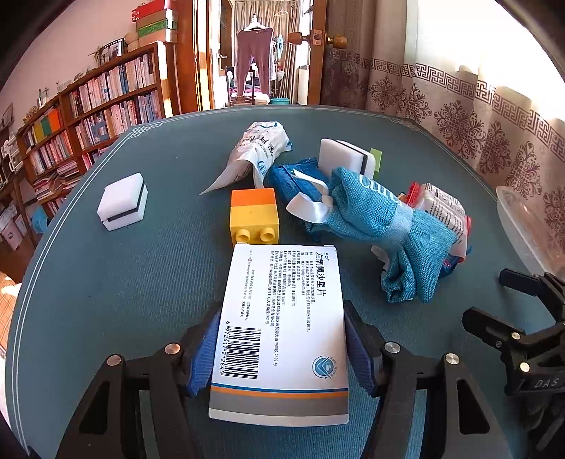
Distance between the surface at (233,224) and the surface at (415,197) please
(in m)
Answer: 0.141 m
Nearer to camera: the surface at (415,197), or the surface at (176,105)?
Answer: the surface at (415,197)
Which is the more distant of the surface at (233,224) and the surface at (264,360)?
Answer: the surface at (233,224)
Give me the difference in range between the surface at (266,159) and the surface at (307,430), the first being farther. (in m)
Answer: 0.104 m
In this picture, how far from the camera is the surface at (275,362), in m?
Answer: 0.090 m
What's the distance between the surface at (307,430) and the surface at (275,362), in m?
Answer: 0.046 m
